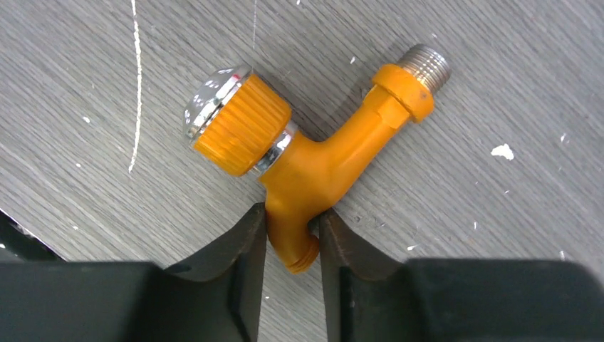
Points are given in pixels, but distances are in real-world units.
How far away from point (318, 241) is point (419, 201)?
2.09 inches

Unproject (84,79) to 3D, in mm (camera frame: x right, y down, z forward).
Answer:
(-100, -44, 142)

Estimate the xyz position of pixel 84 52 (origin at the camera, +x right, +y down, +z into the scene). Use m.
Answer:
(-0.098, -0.056, 0.140)

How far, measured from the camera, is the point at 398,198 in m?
0.149

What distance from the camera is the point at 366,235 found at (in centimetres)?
15.3

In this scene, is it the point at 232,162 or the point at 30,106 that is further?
the point at 30,106

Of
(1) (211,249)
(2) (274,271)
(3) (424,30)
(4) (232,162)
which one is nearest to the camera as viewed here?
(1) (211,249)

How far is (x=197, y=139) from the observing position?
11.3 cm

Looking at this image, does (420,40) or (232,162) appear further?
(420,40)

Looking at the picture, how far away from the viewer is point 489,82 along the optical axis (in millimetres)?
138

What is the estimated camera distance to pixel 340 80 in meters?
0.139

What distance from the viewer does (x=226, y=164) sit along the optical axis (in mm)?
115

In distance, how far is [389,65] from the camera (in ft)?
0.391

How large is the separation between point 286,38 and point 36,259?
6.74 inches

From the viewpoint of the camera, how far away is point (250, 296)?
8.9 cm

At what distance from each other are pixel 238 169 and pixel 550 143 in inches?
5.67

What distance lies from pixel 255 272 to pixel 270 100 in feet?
0.199

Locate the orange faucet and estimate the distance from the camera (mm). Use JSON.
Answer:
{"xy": [320, 167], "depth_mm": 124}
